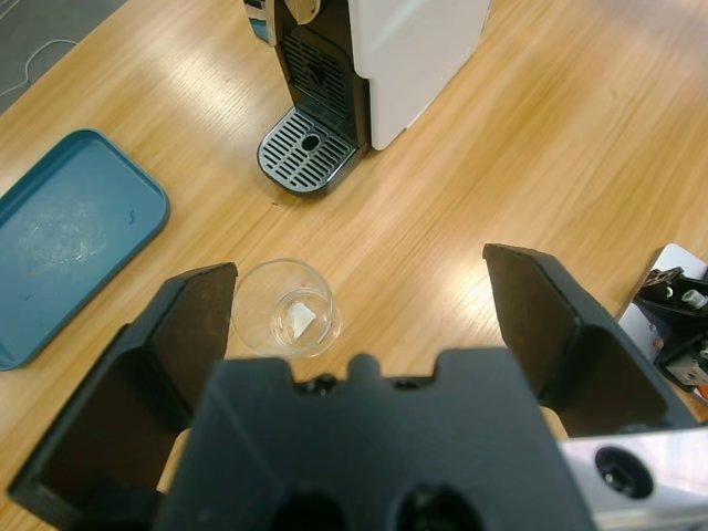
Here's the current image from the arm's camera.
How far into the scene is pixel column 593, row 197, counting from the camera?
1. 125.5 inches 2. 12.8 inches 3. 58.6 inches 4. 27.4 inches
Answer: 2. 12.8 inches
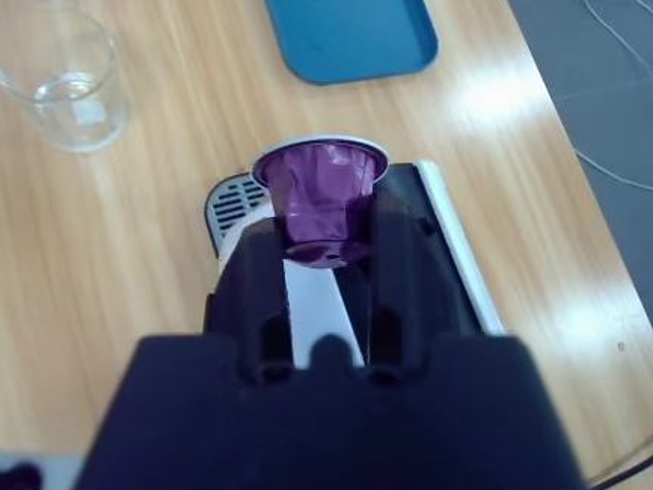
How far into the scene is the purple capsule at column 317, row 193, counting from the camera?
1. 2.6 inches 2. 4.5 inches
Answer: 2. 4.5 inches
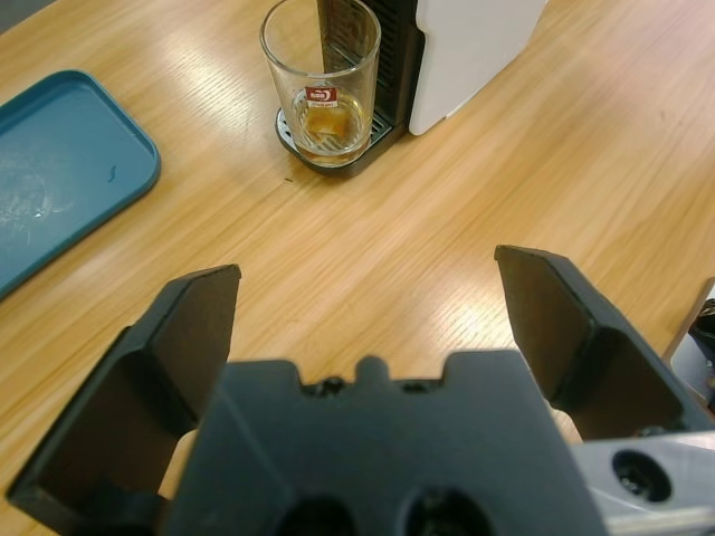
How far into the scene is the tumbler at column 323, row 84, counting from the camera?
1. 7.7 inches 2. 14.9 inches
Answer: 1. 7.7 inches
